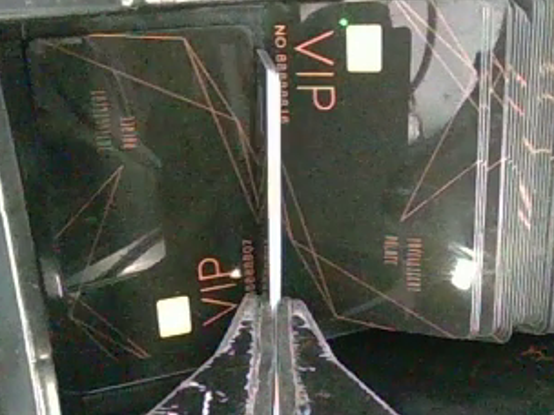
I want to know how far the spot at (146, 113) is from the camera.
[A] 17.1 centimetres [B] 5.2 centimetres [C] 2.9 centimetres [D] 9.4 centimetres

[A]

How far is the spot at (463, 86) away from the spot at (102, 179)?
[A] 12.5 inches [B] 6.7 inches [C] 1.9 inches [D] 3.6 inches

[D]

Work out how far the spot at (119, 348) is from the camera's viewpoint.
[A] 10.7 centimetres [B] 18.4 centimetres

[B]

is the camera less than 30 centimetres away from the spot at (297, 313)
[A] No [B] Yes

[B]

